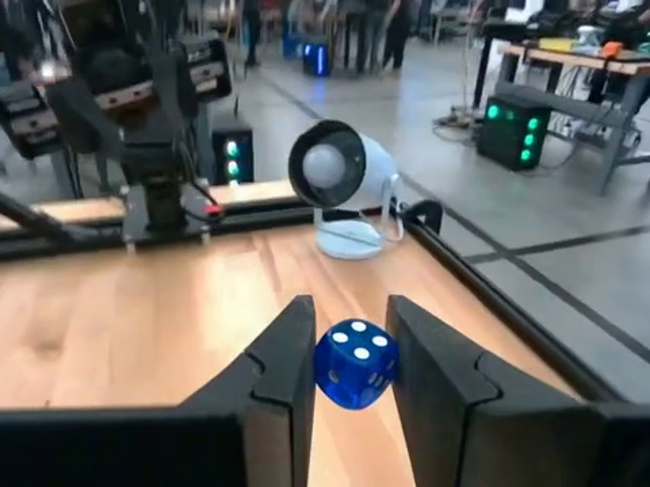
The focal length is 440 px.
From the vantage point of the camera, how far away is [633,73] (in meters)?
2.504

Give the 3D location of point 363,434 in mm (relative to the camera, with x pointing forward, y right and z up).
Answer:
(373, 32, -162)

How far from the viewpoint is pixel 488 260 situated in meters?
2.195

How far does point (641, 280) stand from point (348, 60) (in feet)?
14.333

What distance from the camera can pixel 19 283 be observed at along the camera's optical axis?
55.0cm

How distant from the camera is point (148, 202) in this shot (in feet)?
2.065

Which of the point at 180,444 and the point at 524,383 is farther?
the point at 524,383

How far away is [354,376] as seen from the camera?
8.8 centimetres

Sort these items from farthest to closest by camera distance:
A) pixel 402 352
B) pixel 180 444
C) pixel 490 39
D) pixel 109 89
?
1. pixel 490 39
2. pixel 109 89
3. pixel 402 352
4. pixel 180 444

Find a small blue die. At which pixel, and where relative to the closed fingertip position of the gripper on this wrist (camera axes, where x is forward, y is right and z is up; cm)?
[355, 365], offset (-2.1, -0.2, -0.6)

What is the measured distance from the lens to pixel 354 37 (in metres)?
5.347

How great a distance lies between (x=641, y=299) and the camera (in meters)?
1.903

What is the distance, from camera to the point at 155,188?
61.7cm

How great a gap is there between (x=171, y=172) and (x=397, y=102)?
4.586 m

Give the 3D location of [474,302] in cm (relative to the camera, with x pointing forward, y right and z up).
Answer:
(54.3, 18.2, -7.2)

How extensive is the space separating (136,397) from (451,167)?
3178mm

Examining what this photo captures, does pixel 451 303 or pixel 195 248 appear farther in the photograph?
pixel 195 248

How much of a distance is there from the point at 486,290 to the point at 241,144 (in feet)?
6.714
